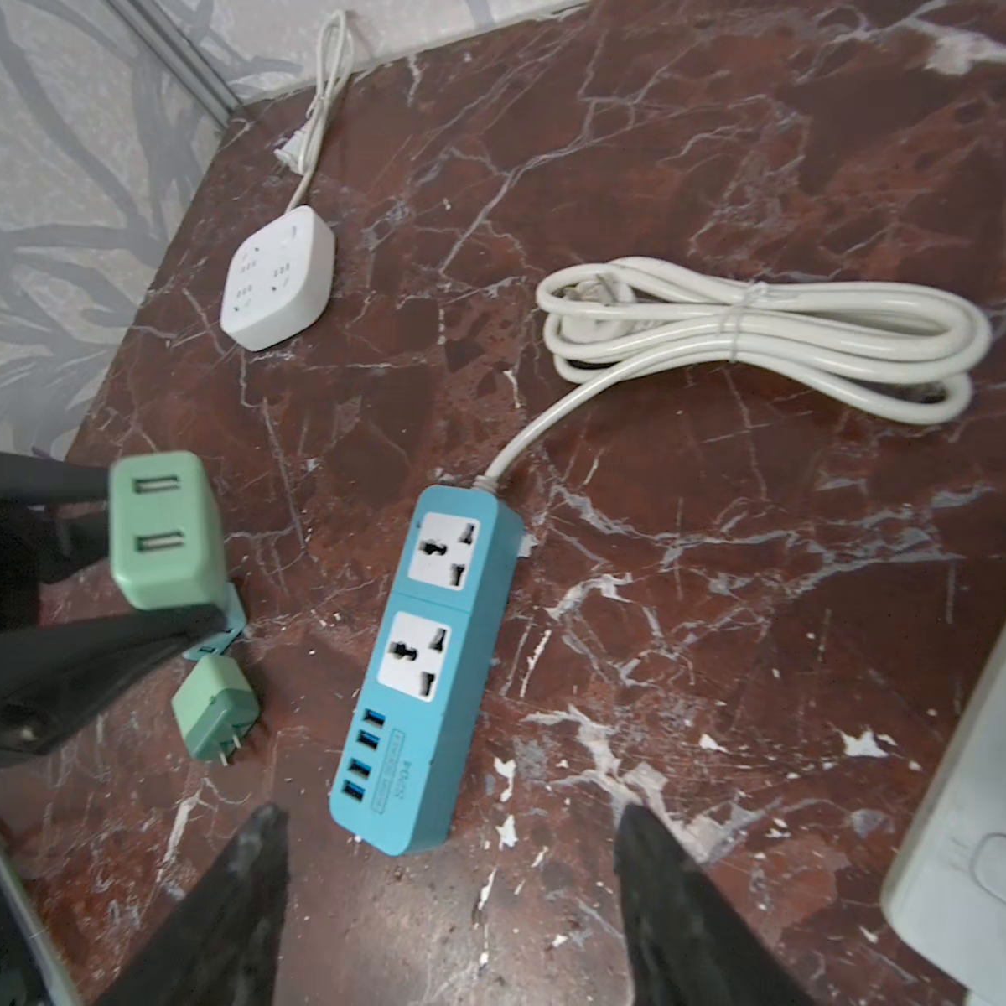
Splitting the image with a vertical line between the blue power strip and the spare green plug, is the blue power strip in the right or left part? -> right
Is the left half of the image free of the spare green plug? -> no
